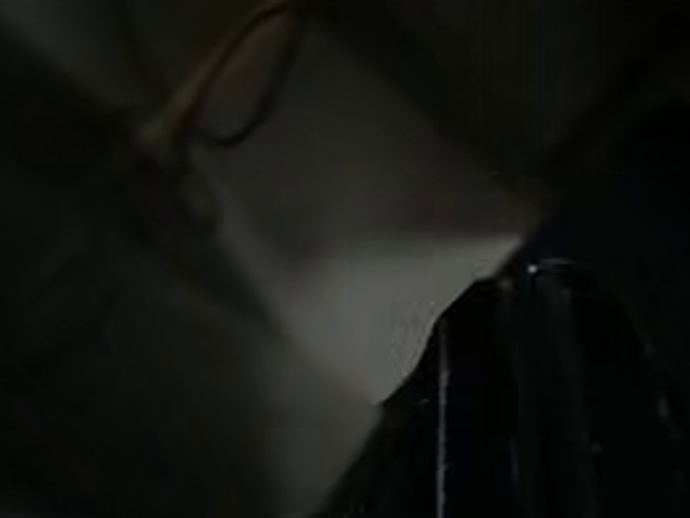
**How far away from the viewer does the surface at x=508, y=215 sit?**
Approx. 90.3 centimetres

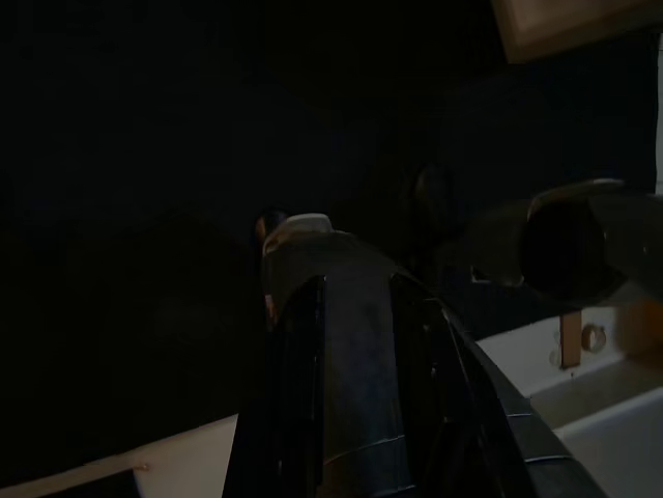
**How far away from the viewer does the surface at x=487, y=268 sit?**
Approx. 45.2 centimetres

